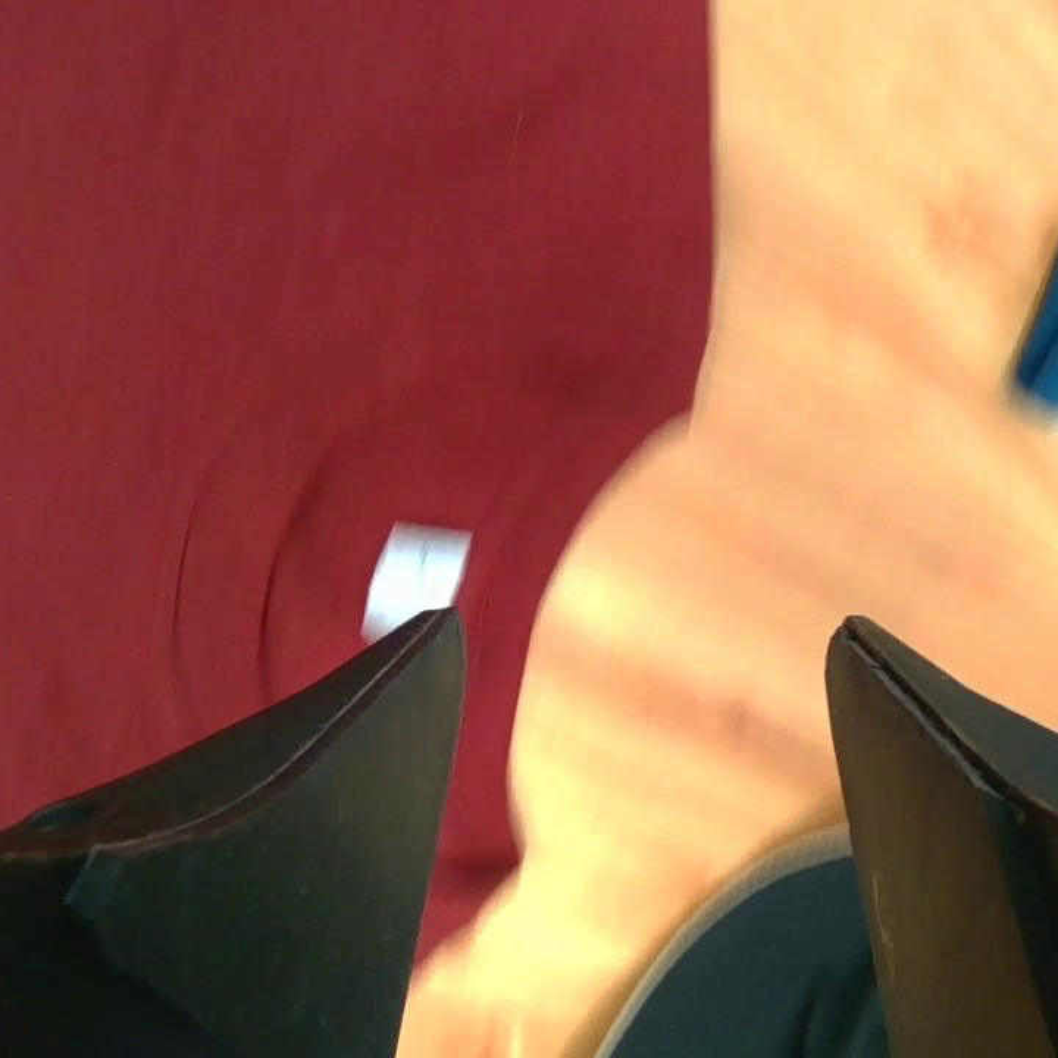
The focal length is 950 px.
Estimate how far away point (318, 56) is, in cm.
20.8
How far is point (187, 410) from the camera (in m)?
0.218
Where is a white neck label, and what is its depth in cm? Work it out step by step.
Position in the image: (416, 578)
Opposite edges: (371, 577), (457, 594)
Span in the image = sqrt((457 - 371)**2 + (594 - 577)**2) = 88 px
Actual span ~ 2.3 cm
Depth = focal length * actual span / span in the image = 950 * 2.3 / 88 = 24.8 cm
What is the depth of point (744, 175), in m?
0.255
